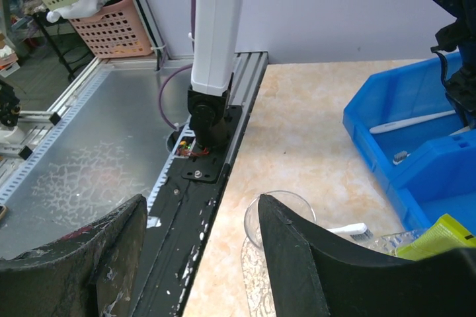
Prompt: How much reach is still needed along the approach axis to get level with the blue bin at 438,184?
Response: 12.8 cm

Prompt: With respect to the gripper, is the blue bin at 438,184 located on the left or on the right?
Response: right

